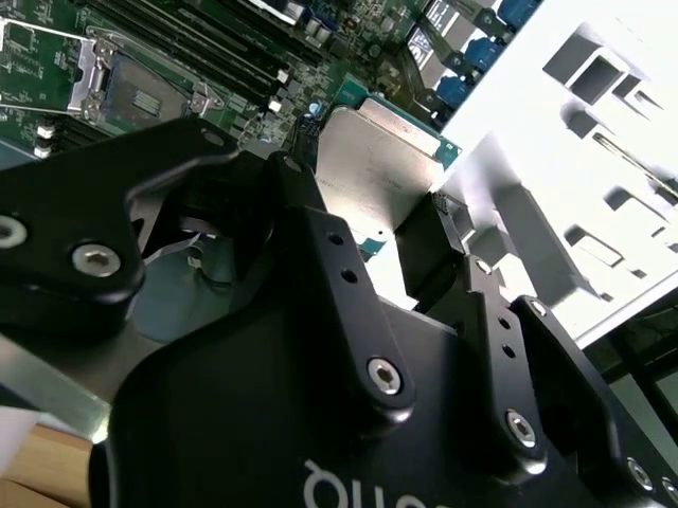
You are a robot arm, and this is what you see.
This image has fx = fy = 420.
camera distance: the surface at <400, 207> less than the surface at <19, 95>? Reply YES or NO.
YES
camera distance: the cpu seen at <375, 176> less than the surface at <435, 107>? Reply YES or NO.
YES
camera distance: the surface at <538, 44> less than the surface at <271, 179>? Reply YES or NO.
NO
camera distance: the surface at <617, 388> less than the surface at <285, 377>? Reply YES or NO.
NO
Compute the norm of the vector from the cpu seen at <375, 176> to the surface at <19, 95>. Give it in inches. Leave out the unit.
12.9
